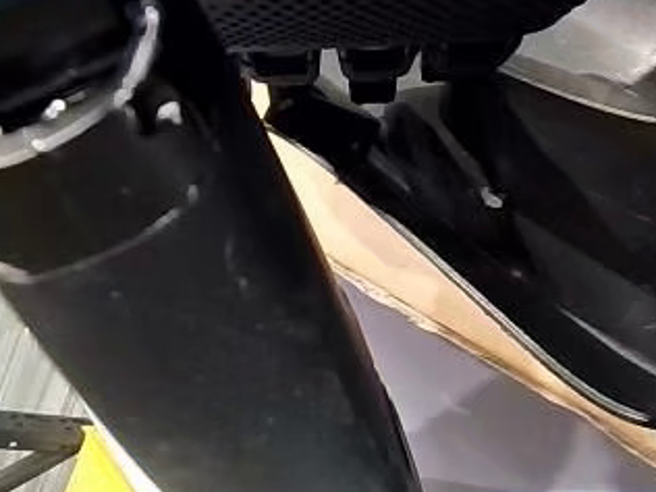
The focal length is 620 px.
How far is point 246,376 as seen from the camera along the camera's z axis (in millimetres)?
65

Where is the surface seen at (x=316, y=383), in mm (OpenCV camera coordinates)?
(-1, 15, 69)

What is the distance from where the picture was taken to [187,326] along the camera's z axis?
0.060 meters

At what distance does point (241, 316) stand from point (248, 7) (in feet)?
0.098

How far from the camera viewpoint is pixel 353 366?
7.4 cm

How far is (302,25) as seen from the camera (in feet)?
0.217

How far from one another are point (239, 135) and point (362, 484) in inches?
1.96

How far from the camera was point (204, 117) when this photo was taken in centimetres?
5.2

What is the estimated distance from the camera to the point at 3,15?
0.046m

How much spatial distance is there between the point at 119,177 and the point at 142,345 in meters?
0.018

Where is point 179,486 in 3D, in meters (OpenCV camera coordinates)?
(-0.018, 0.029, 0.075)

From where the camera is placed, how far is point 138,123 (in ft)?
0.158

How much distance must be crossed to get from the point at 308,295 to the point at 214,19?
0.029 meters

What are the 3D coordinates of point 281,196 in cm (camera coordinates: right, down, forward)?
(-0.5, -0.5, 6.1)

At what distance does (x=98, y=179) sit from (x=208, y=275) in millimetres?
13

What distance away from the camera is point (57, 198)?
0.162 ft

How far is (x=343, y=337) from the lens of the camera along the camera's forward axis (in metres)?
0.071
